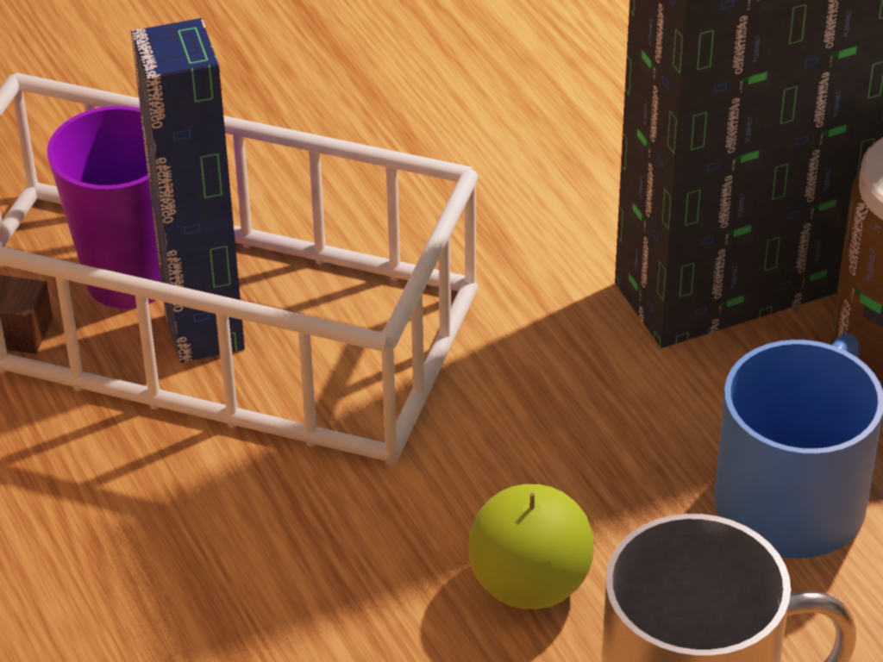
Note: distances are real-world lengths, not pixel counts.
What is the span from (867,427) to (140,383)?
40.8 cm

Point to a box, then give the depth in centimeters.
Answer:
(188, 177), 133.1 centimeters

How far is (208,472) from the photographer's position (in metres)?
1.362

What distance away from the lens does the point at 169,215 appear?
52.94 inches

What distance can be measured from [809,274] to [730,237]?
0.073 m

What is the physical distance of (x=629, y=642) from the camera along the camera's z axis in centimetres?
115.0

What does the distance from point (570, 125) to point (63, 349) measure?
14.13 inches

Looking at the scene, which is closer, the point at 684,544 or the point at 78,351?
the point at 684,544

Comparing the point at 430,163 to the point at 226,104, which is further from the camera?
the point at 226,104

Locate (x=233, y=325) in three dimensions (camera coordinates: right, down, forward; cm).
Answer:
(-11.8, -0.3, 141.4)

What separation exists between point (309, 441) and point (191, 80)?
215mm

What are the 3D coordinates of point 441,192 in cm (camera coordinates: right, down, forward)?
(0.0, -8.5, 152.7)

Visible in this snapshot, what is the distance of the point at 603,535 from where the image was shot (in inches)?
52.23

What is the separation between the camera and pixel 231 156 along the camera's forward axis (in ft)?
5.098

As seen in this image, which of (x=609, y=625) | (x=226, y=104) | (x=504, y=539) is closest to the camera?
(x=609, y=625)

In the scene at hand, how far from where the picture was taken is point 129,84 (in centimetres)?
160.6

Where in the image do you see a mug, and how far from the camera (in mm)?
(799, 415), 1350 mm

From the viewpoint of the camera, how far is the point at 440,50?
1.629 m

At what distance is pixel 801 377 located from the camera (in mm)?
1331
